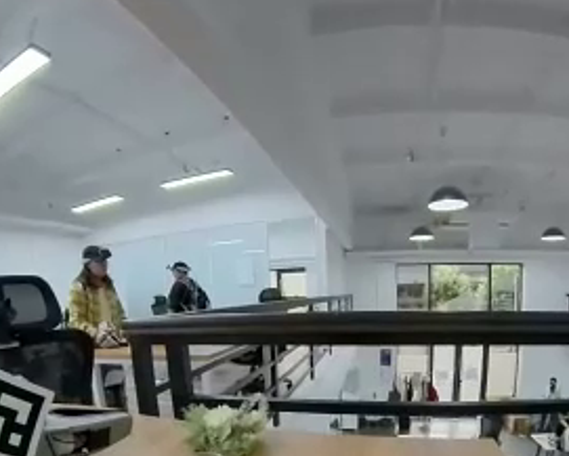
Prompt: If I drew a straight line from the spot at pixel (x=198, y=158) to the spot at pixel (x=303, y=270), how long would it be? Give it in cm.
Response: 266 cm

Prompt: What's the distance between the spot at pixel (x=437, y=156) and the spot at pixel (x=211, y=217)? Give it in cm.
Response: 410 cm

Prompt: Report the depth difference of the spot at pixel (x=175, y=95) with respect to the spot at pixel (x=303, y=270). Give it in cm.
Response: -132 cm

